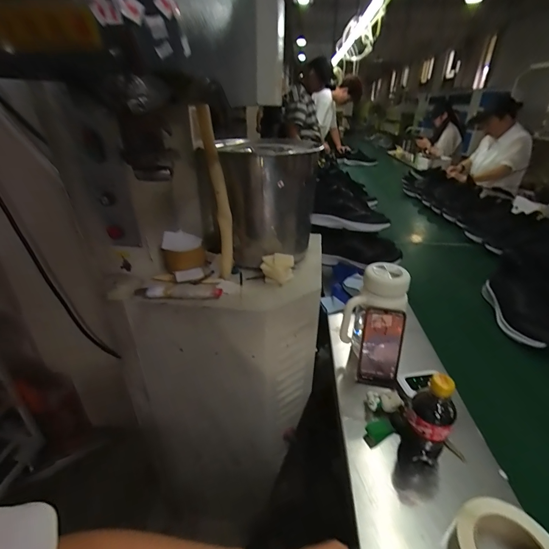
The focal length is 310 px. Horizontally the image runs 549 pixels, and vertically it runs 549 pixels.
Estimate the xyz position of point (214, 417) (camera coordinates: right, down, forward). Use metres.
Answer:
(-0.151, 0.356, 0.770)

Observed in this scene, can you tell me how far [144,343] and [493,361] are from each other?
85.6 cm

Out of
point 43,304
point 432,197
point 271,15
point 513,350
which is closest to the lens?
point 271,15

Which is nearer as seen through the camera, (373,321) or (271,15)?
(271,15)

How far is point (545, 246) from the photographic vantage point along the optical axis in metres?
1.145

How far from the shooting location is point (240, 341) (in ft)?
1.950

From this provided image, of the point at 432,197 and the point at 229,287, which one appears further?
the point at 432,197

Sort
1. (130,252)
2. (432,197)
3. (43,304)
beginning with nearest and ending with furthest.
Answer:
(130,252)
(43,304)
(432,197)

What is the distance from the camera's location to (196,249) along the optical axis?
657 mm

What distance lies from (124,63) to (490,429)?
94.1 cm

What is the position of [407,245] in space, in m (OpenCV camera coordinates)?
(0.618, -0.135, 1.436)

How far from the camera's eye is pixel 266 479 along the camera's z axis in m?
0.827

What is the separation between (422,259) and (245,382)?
1025 mm

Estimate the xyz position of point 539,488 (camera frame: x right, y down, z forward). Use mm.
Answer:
(537, 434, 627)

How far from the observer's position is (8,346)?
111.9 centimetres

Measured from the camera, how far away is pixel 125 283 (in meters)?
0.625

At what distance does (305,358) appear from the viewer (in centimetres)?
69.5

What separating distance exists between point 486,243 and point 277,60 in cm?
112.4

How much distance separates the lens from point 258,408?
706 mm

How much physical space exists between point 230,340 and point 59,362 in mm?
976

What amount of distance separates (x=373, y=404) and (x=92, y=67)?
0.600 meters

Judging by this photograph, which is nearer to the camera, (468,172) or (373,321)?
(373,321)

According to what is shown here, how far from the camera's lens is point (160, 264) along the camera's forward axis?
667 mm
